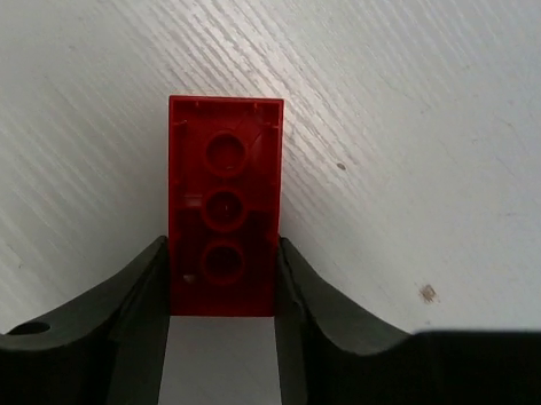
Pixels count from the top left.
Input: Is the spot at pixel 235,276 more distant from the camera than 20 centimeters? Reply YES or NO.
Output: NO.
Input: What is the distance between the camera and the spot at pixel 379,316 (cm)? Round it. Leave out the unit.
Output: 16
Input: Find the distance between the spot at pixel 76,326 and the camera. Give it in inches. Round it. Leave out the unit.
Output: 3
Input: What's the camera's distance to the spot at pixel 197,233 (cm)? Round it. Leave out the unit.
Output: 13
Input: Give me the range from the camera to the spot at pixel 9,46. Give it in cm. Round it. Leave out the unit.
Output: 14
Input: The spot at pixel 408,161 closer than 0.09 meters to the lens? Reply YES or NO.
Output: NO.
